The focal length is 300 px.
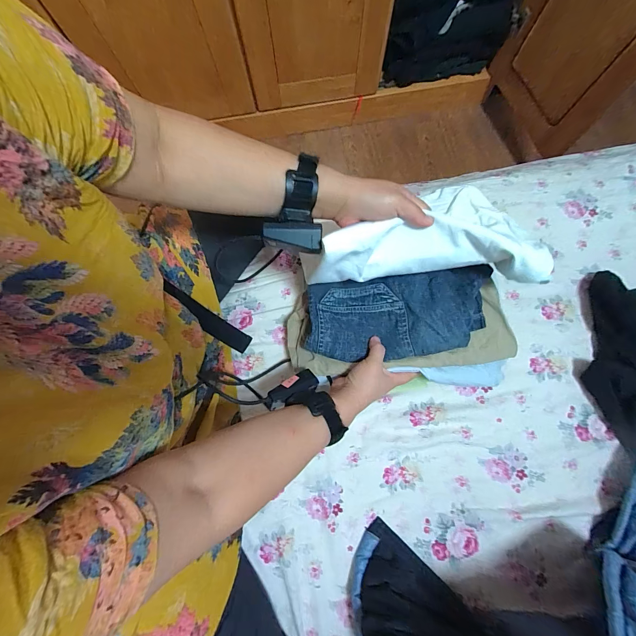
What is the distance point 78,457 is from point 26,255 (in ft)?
0.434

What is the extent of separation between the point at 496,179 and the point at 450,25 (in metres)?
0.616

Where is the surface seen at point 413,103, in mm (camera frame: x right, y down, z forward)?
(314, -701, 997)

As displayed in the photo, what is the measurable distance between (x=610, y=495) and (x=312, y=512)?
0.450 metres

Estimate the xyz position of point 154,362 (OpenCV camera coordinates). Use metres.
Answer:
(-0.166, 0.045, 0.308)

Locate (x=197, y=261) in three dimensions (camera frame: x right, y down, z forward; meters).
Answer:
(-0.185, -0.086, 0.468)

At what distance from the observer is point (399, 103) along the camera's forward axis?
0.998 meters

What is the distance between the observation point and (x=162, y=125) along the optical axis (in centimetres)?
27.3

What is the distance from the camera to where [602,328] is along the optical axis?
1.662 feet

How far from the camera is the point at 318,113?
97.5cm

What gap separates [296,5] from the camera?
724mm

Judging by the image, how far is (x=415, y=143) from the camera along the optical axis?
3.409 ft

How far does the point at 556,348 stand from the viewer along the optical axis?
510mm

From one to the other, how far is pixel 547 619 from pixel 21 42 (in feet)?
2.527

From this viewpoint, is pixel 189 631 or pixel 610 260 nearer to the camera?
pixel 189 631

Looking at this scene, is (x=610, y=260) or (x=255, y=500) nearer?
(x=255, y=500)

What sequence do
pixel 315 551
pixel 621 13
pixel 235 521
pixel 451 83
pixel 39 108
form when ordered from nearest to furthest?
1. pixel 39 108
2. pixel 235 521
3. pixel 315 551
4. pixel 621 13
5. pixel 451 83

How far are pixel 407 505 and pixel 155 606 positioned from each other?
0.347m

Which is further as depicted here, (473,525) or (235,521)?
(473,525)

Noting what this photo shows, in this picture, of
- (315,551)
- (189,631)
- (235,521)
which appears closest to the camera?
(235,521)

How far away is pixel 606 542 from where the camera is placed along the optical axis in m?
0.429

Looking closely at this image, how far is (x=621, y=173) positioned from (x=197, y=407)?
33.87 inches

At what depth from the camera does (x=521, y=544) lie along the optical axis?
1.471 ft
